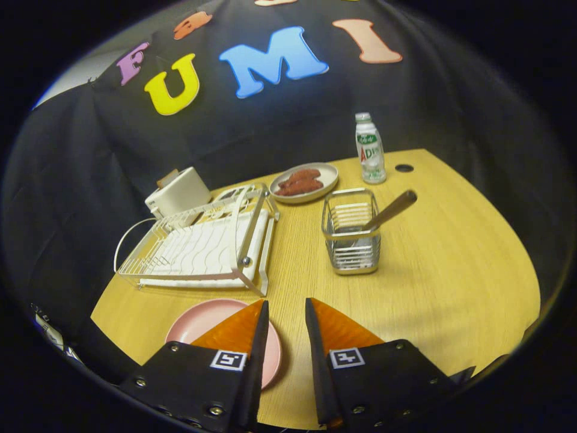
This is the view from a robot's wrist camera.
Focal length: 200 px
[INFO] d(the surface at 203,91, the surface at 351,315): 34.2 in.
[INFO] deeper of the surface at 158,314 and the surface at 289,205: The surface at 289,205.
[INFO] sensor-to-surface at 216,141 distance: 27.2 in.
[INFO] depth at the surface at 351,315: 8.1 in.
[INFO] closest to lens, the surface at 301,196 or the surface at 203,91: The surface at 301,196.
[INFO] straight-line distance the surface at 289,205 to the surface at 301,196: 2.1 in.
